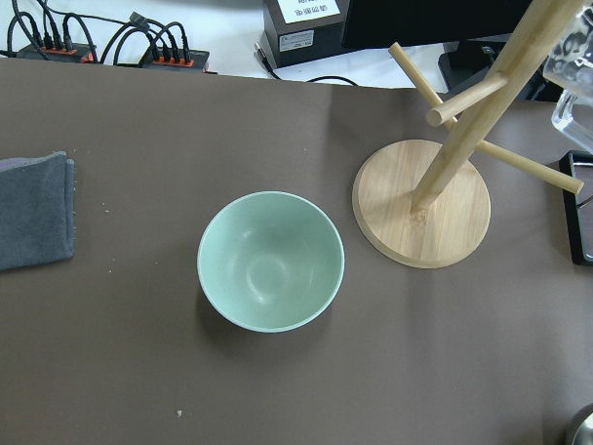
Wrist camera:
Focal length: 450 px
The wooden rack at (423,200) is at a depth of 464 mm.
In camera coordinates, the pale green bowl at (270,262) has a depth of 456 mm.
The wooden rack at (423,200) and the pale green bowl at (270,262) are 169 mm apart.
Pixel (376,202) sits 485 mm from the camera.
Seen from the camera, pixel (228,128) lies at a depth of 527 mm.
By my estimate, pixel (183,389) is 421 mm from the camera.
Measured point to point, pixel (389,337) and pixel (126,163) are 340 mm apart.
